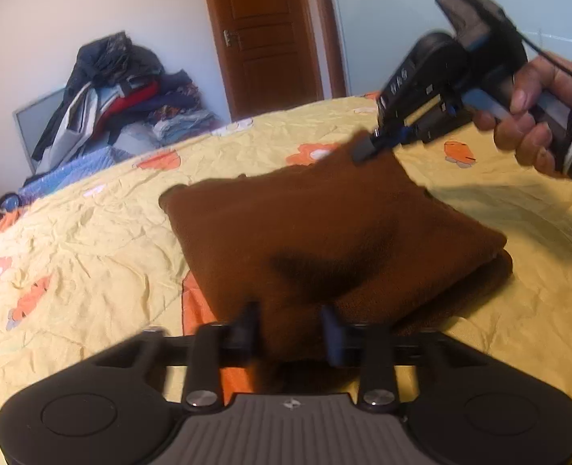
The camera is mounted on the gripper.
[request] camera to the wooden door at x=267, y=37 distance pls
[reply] Its depth is about 2199 millimeters.
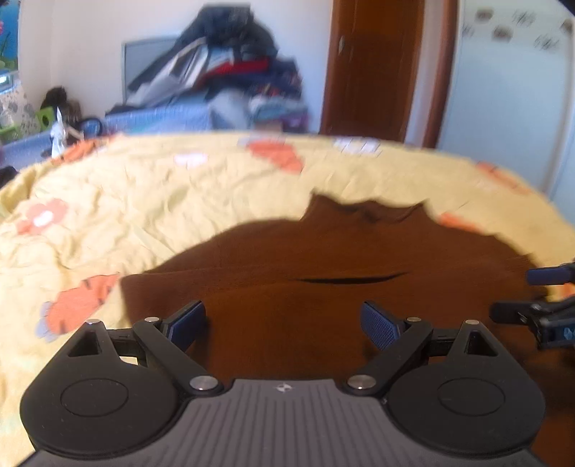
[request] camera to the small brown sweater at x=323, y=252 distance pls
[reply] Its depth is about 244 millimeters.
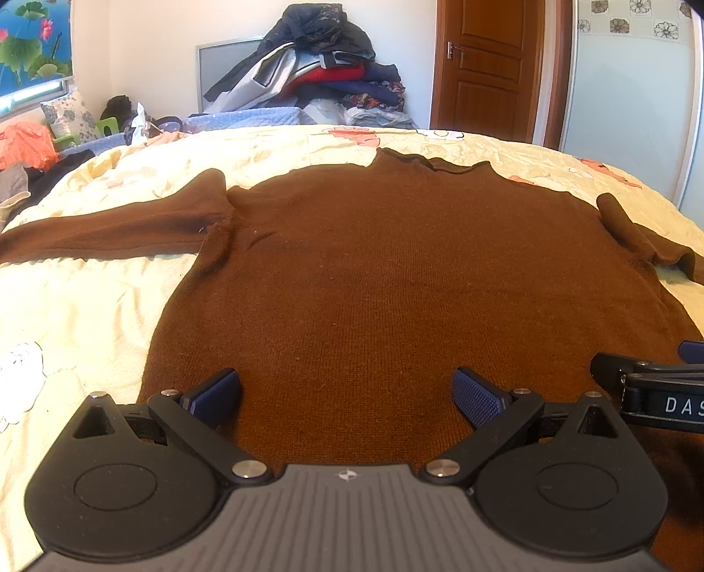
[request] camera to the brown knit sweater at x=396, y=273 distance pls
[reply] Its depth is about 210 millimeters.
